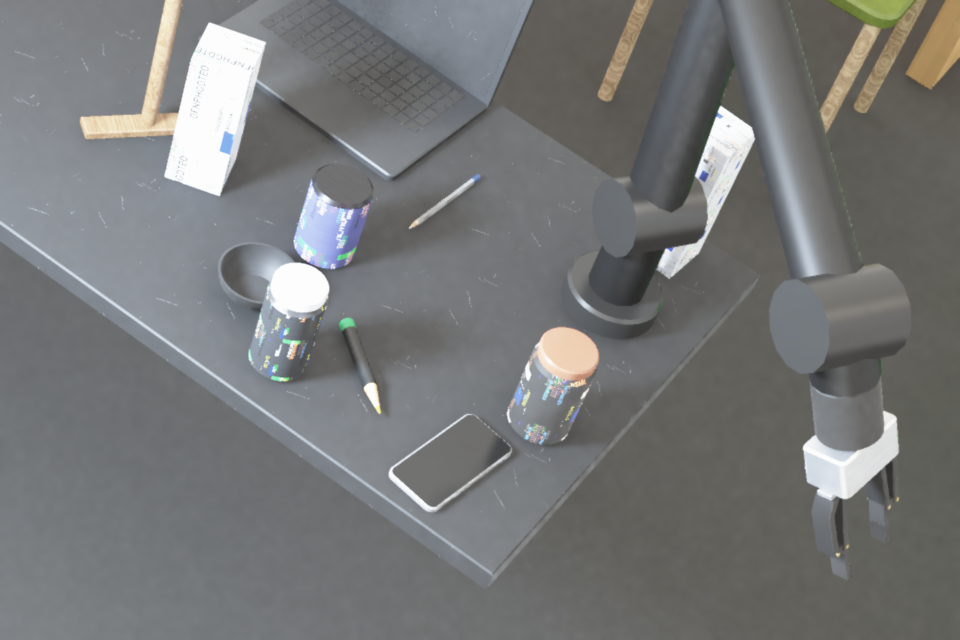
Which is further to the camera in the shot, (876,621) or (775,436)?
(775,436)

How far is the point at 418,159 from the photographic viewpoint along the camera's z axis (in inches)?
105.96

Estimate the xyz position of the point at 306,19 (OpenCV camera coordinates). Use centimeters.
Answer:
(-22.9, -39.7, 281.2)

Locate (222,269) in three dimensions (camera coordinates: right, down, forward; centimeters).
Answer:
(-29.7, -5.8, 245.2)

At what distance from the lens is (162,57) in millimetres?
2514

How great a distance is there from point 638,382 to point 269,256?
46.4cm

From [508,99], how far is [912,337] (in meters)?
0.832

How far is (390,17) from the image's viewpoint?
9.248 ft

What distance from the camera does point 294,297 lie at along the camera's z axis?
2299 millimetres

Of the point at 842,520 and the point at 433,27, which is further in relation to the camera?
the point at 433,27

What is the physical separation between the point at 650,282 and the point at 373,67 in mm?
481

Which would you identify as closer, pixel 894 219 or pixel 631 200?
pixel 631 200

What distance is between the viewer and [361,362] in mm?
2421

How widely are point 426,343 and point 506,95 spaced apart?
1419 millimetres

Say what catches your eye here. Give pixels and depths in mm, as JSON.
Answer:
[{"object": "pencil", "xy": [446, 201], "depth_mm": 2655}, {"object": "laptop", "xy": [384, 68], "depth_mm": 2786}]

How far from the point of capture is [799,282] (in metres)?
2.041

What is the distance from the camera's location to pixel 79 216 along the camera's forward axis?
2479 mm

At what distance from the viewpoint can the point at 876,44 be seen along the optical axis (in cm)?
425.8
